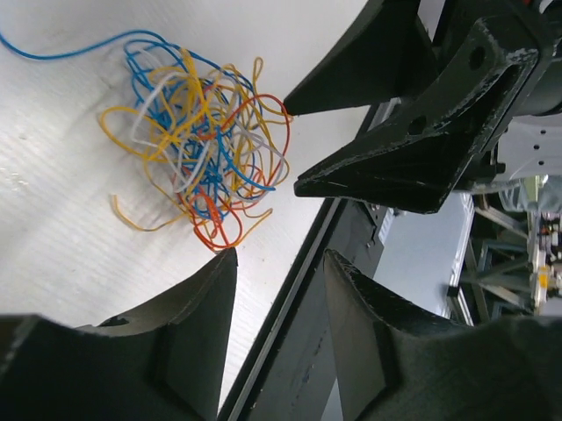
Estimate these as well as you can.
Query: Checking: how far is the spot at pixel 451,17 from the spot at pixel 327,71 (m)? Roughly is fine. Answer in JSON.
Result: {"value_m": 0.07}
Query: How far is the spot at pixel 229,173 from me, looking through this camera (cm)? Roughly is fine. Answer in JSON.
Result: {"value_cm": 27}
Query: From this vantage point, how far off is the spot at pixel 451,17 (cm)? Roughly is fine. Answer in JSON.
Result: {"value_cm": 16}
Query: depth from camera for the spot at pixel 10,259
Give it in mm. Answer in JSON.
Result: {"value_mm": 178}
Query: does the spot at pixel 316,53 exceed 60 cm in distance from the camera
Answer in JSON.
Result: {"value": false}
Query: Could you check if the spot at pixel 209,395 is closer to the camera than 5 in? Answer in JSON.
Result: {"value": true}
